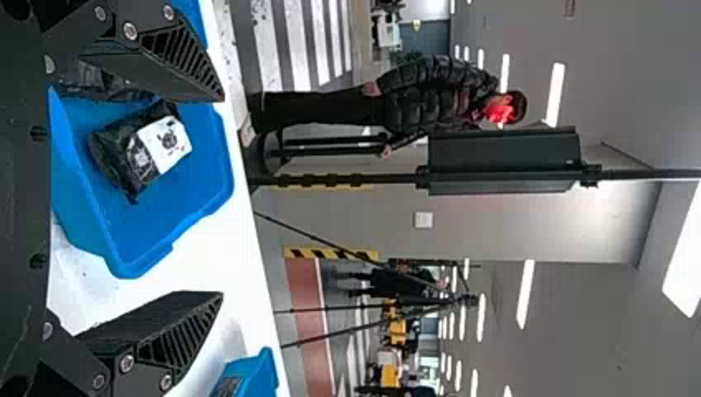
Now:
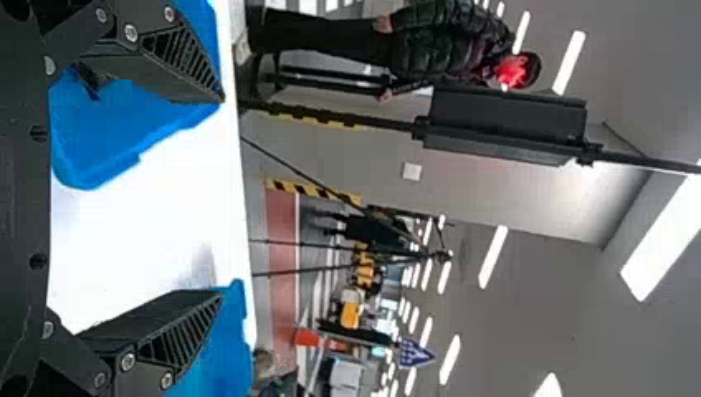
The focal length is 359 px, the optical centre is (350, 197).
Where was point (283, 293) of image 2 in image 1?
[316, 363]
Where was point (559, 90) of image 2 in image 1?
[550, 120]
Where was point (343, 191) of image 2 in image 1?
[359, 249]
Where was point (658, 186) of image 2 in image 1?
[674, 195]
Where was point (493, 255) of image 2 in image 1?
[525, 292]
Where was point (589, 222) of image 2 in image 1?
[614, 242]
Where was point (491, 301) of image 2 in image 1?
[533, 341]
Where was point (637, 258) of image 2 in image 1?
[674, 272]
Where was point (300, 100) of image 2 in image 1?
[306, 169]
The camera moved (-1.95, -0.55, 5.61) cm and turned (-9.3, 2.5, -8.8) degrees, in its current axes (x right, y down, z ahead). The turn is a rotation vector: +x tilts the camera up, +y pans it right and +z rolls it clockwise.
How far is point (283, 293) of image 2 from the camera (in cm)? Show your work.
Same point in image 1: (316, 363)
Lens distortion: small
Corrected for the turn = (316, 363) rotated by (9.3, -2.5, 8.8) degrees = (283, 290)
Parallax in y = 290 - 293 = -3 px, too small to triangulate
Depth by eye: about 420.9 cm
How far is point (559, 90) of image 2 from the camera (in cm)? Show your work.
Same point in image 1: (550, 120)
Lens distortion: small
Corrected for the turn = (550, 120) rotated by (9.3, -2.5, 8.8) degrees = (552, 91)
Parallax in x = 552 - 559 = -7 px, too small to triangulate
Depth by eye: about 397.8 cm
